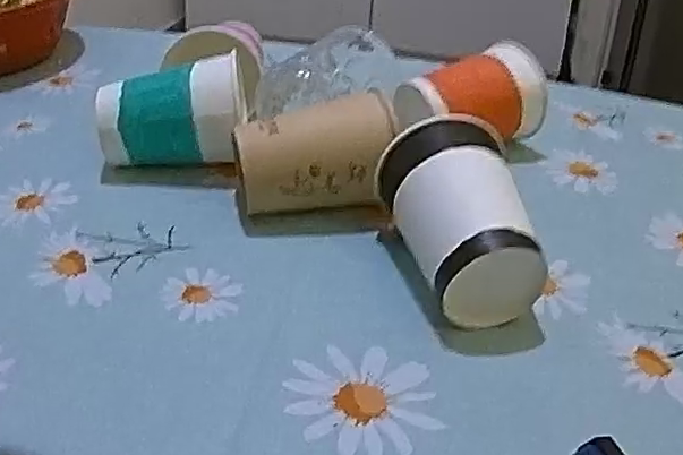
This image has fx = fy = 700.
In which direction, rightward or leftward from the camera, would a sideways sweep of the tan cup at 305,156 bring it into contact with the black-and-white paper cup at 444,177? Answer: rightward
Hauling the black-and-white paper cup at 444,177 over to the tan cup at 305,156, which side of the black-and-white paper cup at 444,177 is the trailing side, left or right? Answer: right
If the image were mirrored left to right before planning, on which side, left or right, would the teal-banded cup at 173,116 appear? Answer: right
